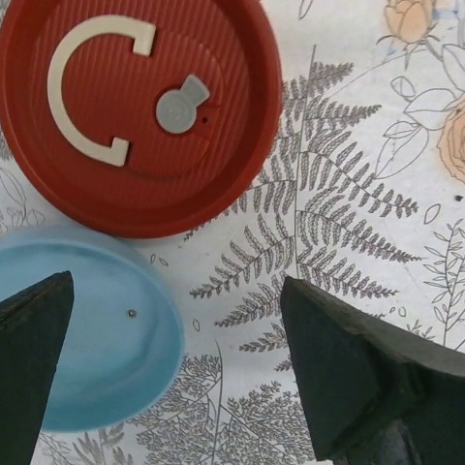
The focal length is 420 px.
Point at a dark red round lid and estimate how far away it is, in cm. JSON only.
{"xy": [137, 81], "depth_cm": 15.9}
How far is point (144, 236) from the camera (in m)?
0.177
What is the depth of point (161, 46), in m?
0.154
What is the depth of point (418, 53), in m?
0.154
